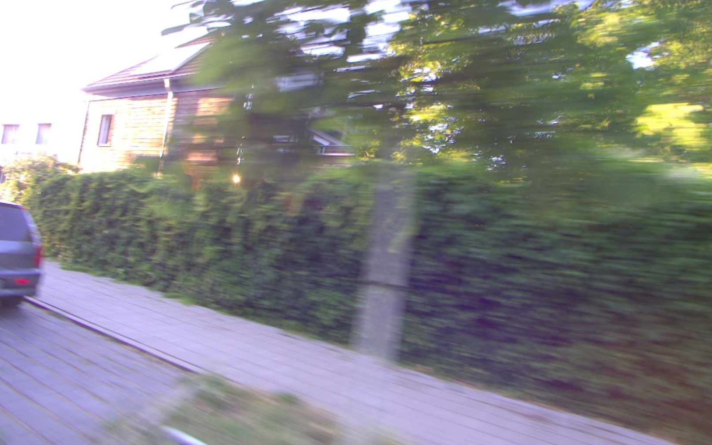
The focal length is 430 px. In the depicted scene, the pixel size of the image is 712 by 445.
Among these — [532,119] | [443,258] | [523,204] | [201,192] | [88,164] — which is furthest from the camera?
[88,164]

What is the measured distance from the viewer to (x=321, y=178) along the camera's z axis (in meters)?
2.87

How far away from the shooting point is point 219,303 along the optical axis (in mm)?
7735

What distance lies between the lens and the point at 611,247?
15.4 ft

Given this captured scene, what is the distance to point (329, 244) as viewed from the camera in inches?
262

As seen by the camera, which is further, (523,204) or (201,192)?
(201,192)

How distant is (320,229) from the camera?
6.78 metres

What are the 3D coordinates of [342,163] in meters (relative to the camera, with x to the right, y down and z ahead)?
(-0.11, -0.44, 3.42)

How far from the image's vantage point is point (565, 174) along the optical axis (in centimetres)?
265

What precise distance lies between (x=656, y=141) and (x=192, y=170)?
2.40 meters

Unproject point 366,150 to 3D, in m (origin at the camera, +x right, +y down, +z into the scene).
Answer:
(0.08, -0.56, 3.59)

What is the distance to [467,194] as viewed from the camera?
5294 mm

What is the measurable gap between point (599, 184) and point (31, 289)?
638cm

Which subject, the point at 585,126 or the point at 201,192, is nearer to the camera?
the point at 585,126

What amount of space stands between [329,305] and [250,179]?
4.54 m

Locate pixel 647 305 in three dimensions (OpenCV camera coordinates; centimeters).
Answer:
(311, 86, 464)

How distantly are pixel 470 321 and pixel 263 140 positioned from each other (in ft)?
13.3

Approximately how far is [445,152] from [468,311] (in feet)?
10.6

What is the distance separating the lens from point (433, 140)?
3327mm

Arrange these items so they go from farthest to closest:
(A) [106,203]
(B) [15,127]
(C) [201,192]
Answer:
1. (B) [15,127]
2. (A) [106,203]
3. (C) [201,192]

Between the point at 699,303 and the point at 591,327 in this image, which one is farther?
the point at 591,327

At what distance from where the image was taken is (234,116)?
2435mm

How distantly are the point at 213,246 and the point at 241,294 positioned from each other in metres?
1.07
